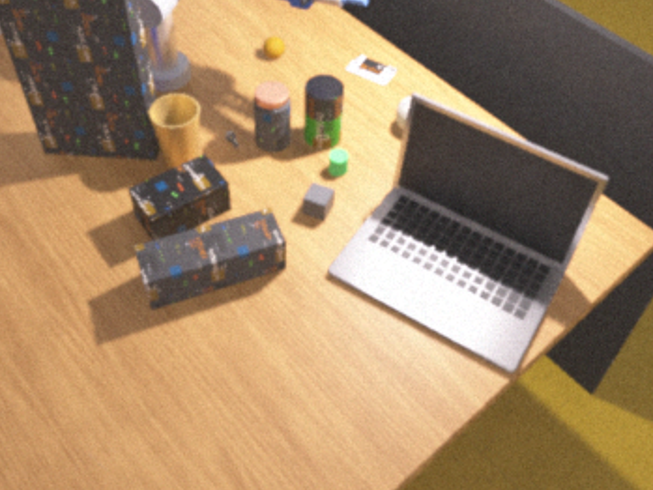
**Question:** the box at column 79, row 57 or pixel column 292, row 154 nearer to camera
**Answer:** Comparing the box at column 79, row 57 with pixel column 292, row 154, the nearer to the camera is the box at column 79, row 57.

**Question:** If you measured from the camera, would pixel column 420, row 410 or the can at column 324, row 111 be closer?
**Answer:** Checking pixel column 420, row 410 against the can at column 324, row 111, the one with less depth is pixel column 420, row 410.

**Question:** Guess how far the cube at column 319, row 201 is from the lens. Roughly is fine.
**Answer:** Looking through the camera, the cube at column 319, row 201 is about 118 centimetres away.

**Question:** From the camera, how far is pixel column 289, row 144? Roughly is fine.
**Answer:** From the viewpoint of this photo, pixel column 289, row 144 is 130 centimetres away.

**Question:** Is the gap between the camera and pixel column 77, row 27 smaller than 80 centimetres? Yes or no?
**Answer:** no

